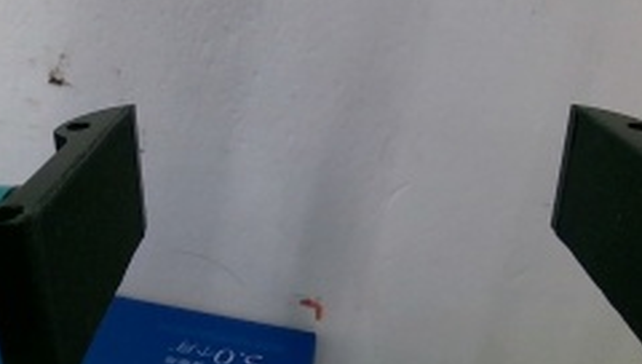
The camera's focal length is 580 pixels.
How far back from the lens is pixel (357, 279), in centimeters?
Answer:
Close to 23.7 cm.
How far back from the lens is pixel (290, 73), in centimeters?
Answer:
Close to 21.6 cm.
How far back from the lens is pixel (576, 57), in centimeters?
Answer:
Close to 21.0 cm.
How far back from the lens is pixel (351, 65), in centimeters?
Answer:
Close to 21.4 cm.
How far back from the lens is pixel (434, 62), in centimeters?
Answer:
Close to 21.3 cm.
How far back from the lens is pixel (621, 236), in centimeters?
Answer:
Close to 9.1 cm.
